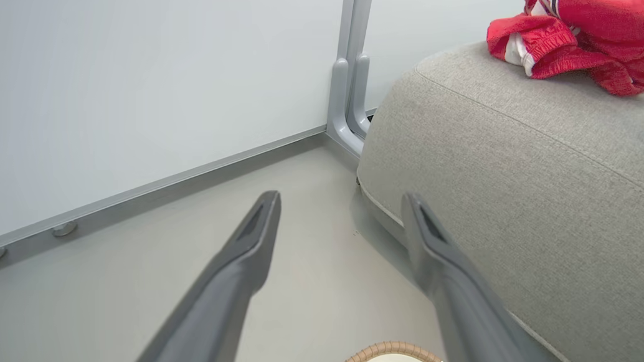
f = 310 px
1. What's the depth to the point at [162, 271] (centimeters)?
46.9
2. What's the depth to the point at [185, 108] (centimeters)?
48.6
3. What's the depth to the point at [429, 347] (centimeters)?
42.7
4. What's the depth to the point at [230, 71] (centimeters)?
49.8
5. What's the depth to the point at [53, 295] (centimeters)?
42.2
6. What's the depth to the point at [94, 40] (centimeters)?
36.4
